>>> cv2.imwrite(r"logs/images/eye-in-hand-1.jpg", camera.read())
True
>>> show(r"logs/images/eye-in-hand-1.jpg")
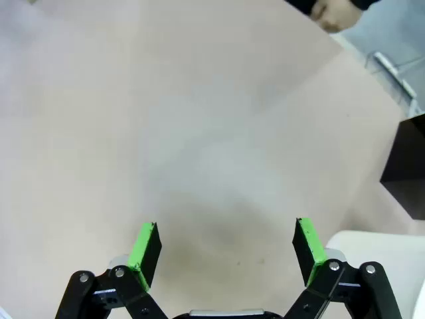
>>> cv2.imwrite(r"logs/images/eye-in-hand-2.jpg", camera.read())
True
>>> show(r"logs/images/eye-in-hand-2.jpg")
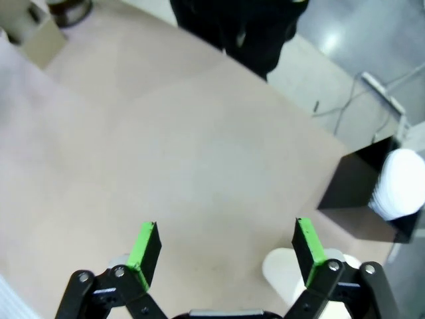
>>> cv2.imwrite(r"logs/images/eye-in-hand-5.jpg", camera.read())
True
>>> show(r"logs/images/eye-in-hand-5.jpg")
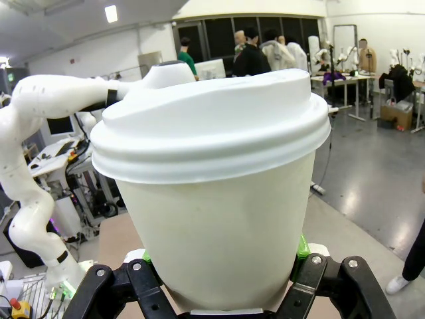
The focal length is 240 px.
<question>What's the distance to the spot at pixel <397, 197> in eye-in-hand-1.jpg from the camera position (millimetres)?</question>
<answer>Estimated at 273 millimeters.</answer>
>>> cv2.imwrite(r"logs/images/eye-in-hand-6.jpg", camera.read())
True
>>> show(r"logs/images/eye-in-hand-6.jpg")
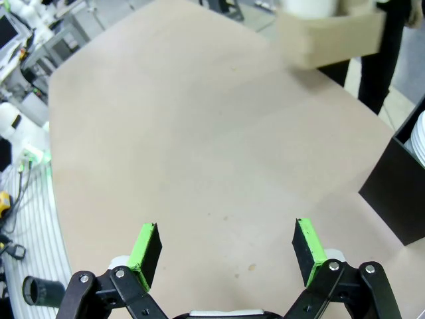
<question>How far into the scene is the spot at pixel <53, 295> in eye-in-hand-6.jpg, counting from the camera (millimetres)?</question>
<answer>Close to 459 millimeters.</answer>
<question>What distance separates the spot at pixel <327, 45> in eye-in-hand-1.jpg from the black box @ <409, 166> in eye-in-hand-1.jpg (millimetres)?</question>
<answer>Best guess: 201 millimeters.</answer>
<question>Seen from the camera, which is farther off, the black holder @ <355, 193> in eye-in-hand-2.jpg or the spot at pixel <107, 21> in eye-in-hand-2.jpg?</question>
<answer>The more distant is the spot at pixel <107, 21> in eye-in-hand-2.jpg.</answer>
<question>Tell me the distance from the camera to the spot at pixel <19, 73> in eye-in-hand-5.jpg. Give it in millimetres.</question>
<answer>Somewhere near 4116 millimeters.</answer>
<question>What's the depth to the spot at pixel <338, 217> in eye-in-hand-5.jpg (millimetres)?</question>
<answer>Close to 1875 millimeters.</answer>
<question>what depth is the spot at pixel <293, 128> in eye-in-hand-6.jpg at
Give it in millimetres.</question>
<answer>I'd say 379 millimeters.</answer>
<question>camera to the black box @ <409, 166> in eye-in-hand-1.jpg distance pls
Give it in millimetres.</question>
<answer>I'd estimate 236 millimeters.</answer>
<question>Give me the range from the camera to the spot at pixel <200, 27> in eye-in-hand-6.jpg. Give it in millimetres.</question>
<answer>It's about 603 millimeters away.</answer>
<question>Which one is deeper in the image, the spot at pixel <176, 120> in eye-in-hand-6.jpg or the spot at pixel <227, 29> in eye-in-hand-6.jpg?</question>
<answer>That would be the spot at pixel <227, 29> in eye-in-hand-6.jpg.</answer>
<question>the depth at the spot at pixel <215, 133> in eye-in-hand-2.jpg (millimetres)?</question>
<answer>About 390 millimeters from the camera.</answer>
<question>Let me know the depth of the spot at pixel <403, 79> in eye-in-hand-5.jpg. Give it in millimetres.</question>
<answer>About 2985 millimeters.</answer>
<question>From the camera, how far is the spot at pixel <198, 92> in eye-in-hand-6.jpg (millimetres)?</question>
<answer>475 millimeters, roughly.</answer>
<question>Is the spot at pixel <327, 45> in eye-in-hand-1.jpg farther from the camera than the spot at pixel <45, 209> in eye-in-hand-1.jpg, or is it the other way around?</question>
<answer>It would be the spot at pixel <327, 45> in eye-in-hand-1.jpg.</answer>
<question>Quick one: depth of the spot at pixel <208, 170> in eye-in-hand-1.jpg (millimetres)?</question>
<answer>It's 253 millimeters away.</answer>
